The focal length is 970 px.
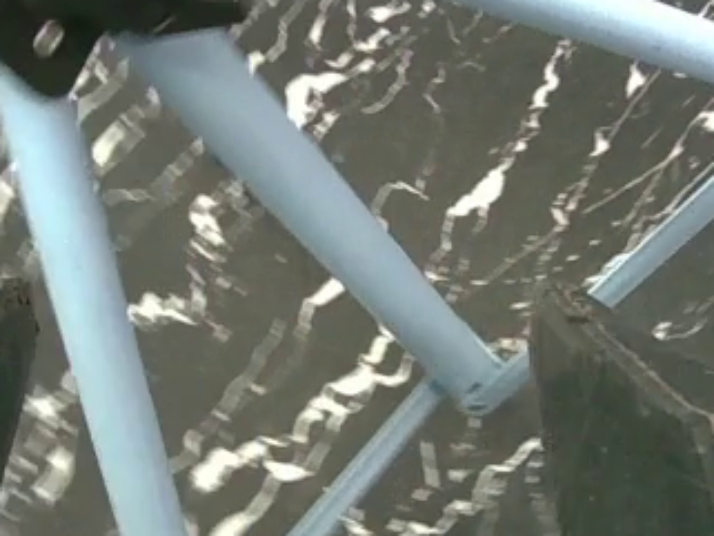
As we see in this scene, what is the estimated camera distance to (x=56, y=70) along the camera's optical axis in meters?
0.158

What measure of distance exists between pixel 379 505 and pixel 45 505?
167 millimetres

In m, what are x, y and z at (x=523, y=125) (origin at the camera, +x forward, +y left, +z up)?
(0.424, -0.073, 0.063)

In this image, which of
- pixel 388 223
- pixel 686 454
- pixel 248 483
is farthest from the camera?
pixel 388 223

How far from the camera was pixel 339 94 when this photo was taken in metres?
0.484

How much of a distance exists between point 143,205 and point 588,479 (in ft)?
1.374

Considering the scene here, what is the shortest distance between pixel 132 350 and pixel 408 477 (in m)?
0.207

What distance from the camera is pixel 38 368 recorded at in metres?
0.485

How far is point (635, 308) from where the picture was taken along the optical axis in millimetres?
362

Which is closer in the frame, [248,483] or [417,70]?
[248,483]

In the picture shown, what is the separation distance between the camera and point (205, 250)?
0.474m

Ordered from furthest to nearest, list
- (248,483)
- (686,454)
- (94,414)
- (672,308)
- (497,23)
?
(497,23) → (248,483) → (672,308) → (94,414) → (686,454)

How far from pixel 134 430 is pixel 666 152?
0.272 meters

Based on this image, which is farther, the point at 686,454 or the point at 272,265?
the point at 272,265

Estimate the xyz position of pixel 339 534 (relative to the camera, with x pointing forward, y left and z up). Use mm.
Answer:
(371, 7, -99)

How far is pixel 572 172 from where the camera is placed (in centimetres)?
40.2

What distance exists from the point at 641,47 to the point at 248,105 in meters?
0.086

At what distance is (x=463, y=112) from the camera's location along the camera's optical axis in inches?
17.44

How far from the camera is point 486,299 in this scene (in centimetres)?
39.2

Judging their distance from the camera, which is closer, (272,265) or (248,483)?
(248,483)

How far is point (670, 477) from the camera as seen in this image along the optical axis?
9.3cm

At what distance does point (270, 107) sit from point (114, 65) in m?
0.405

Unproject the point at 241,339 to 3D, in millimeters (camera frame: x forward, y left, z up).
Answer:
(438, 53, -31)
